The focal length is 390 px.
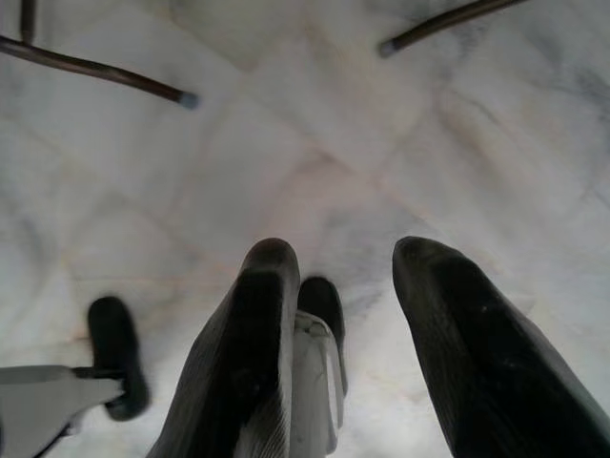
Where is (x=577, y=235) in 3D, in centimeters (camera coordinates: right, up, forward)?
(44.8, -1.8, 62.5)

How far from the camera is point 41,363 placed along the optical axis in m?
0.64

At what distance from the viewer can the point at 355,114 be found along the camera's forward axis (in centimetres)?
64.7

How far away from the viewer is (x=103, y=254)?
0.65 m

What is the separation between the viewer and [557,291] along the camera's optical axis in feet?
2.04

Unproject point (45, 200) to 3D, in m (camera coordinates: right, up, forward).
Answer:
(-0.451, 0.041, 0.662)

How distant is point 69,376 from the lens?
0.45 m

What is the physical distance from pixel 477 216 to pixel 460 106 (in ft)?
0.61

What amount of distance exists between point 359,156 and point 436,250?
57.5 centimetres

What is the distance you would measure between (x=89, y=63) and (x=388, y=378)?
66.8 centimetres

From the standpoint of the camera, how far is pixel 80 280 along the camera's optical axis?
25.58 inches

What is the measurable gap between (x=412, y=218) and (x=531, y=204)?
0.20 meters

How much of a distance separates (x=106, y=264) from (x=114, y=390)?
207 mm

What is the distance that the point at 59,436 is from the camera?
42.6cm

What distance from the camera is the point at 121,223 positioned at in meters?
0.65

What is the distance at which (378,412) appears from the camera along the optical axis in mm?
620

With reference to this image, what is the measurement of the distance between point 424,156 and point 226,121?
1.118 feet

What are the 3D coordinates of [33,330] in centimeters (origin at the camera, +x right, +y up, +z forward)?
(-46.2, -18.1, 64.8)
